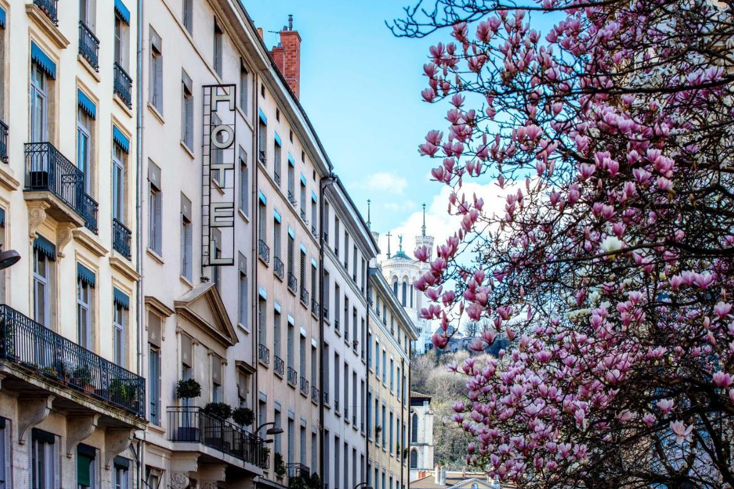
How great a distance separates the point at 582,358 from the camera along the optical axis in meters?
14.2

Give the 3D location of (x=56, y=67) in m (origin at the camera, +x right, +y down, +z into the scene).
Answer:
(-5.32, -3.03, 22.43)

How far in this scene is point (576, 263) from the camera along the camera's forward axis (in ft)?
38.2

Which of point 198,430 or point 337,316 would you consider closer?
point 198,430

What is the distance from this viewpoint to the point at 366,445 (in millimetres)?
60567

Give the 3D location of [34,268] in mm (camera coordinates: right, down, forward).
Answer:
(-5438, 387, 21447)

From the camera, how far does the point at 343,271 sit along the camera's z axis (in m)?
55.1

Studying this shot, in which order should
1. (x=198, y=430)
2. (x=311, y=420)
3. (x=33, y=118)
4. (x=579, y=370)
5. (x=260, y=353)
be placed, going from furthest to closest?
1. (x=311, y=420)
2. (x=260, y=353)
3. (x=198, y=430)
4. (x=33, y=118)
5. (x=579, y=370)

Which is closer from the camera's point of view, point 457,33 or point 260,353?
point 457,33

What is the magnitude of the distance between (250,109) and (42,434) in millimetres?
18348

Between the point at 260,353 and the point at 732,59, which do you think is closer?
the point at 732,59

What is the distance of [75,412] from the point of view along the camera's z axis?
2224 cm

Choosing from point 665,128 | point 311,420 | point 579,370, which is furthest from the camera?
point 311,420

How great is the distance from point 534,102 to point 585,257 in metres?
1.38

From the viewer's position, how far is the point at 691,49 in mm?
10357

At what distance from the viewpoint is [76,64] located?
2350cm

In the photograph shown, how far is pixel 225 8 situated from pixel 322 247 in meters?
16.6

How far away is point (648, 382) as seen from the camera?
43.9 ft

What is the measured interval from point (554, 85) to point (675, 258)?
1.81 meters

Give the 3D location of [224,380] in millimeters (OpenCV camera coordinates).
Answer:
(-3716, 3545, 34248)

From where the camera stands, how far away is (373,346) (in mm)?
65147

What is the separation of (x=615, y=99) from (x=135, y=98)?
15627 mm

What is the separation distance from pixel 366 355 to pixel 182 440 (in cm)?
3303
